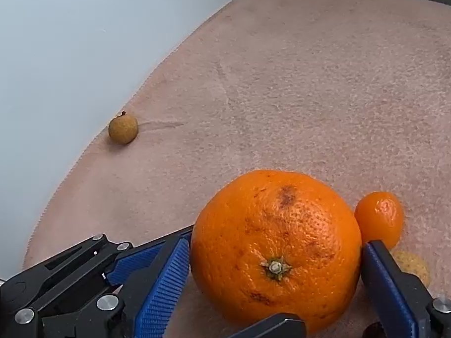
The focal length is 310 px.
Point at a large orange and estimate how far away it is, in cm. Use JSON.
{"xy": [276, 241], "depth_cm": 10.4}
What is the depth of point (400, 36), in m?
0.197
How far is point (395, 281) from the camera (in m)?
0.085
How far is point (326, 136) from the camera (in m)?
0.182
